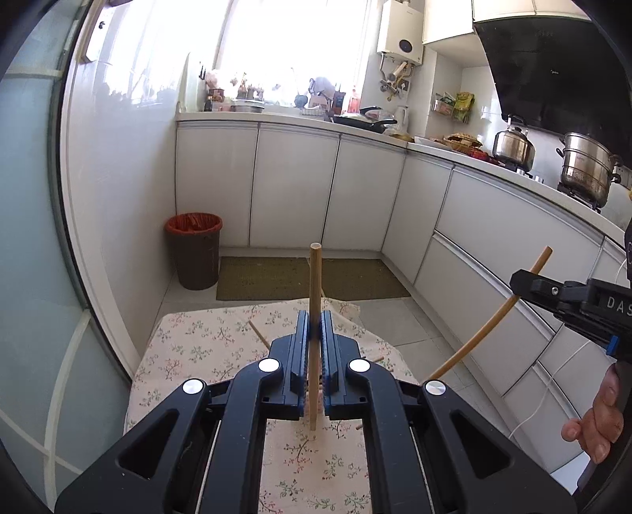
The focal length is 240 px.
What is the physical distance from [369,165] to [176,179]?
3.233 feet

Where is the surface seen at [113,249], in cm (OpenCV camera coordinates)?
(-55.4, -2.4, 49.6)

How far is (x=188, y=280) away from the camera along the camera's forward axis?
1.000 meters

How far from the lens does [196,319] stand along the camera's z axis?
21.30 inches

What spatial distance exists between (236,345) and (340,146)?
101.9 cm

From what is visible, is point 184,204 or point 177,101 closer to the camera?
point 177,101

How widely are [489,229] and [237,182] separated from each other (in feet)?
3.644

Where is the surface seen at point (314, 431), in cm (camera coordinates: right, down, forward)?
(-0.4, 31.0, 35.7)

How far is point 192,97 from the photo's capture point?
92.4cm

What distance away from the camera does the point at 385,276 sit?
1406 millimetres

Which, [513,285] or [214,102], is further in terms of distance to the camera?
[214,102]

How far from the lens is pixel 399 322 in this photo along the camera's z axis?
105.9cm

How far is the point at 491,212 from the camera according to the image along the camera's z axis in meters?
0.720

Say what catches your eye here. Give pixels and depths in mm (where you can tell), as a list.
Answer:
- wooden chopstick [315,285]
- floral cloth [198,348]: 472 mm
- red liner [195,223]: 1061 mm

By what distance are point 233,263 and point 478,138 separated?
1739 millimetres

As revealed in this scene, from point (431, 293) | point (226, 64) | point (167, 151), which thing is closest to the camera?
point (167, 151)

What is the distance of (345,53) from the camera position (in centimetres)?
136.5

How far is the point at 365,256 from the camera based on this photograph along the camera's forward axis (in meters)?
1.528
